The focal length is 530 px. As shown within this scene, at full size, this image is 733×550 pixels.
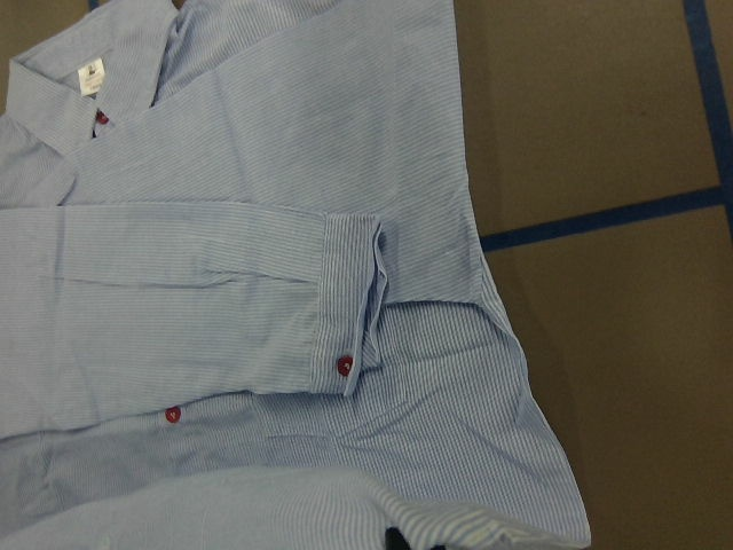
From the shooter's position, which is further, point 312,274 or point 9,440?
point 9,440

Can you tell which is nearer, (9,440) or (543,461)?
(543,461)

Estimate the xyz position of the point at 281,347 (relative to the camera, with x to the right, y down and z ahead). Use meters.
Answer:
(-0.060, 0.052, 0.369)

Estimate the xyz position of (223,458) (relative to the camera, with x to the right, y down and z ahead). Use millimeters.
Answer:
(-106, 136, 389)

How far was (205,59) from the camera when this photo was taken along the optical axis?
0.385 m

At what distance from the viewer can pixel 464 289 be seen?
1.048ft

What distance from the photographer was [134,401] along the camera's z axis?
41.6 cm

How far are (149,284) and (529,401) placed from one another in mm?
289

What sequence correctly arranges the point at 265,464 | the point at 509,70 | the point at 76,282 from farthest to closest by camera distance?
the point at 76,282
the point at 265,464
the point at 509,70

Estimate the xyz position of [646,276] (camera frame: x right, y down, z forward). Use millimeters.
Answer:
(153, 2, 291)

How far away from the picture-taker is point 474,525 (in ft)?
0.512

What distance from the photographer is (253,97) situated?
371mm

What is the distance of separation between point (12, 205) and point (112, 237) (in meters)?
0.123

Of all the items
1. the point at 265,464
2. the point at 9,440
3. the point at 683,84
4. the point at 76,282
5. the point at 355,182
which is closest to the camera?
the point at 683,84

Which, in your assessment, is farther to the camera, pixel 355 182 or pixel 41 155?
pixel 41 155

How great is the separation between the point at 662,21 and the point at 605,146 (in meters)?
0.071

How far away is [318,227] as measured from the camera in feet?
1.163

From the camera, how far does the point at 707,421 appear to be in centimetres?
28.2

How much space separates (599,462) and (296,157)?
0.873 feet

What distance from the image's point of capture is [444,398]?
328 millimetres

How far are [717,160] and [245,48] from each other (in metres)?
0.303

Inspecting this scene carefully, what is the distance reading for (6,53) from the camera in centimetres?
46.1

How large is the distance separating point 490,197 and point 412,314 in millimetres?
86
